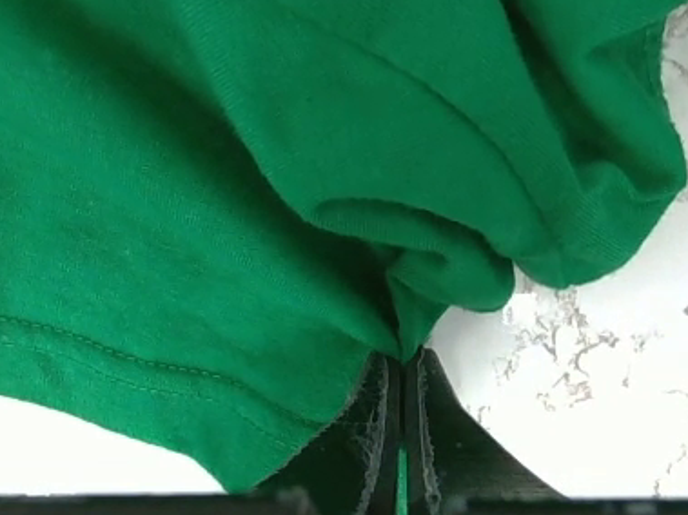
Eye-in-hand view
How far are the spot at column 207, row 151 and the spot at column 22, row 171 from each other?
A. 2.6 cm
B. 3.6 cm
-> B. 3.6 cm
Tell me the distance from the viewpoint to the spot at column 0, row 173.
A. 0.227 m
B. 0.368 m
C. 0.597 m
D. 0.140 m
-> D. 0.140 m
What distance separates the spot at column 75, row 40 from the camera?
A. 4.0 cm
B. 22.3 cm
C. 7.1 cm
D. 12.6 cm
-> D. 12.6 cm
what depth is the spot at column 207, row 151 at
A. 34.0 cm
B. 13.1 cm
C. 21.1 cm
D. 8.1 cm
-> B. 13.1 cm
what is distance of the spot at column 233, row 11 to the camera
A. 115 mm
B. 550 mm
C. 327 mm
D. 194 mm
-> A. 115 mm
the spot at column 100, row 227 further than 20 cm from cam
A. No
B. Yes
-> A. No
